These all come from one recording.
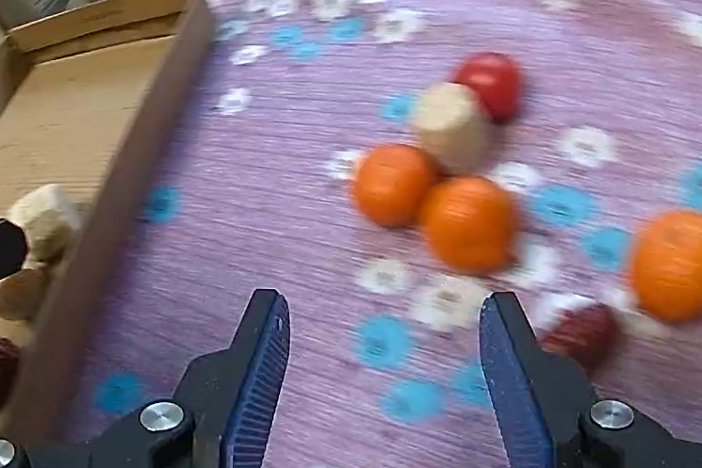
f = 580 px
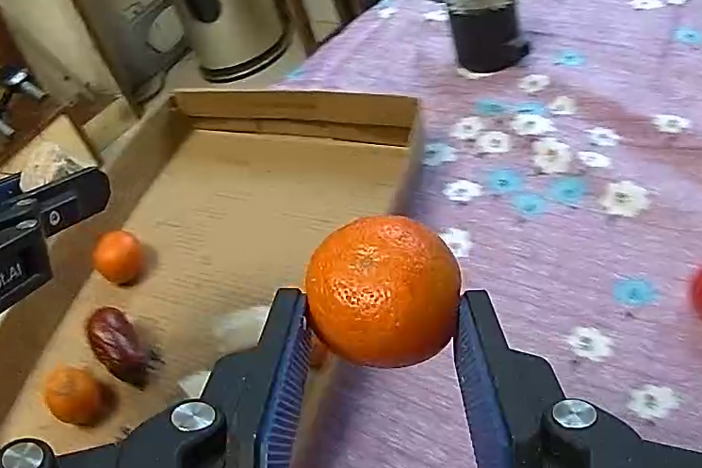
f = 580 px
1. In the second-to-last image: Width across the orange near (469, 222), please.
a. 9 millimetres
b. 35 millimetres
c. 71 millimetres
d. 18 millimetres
b
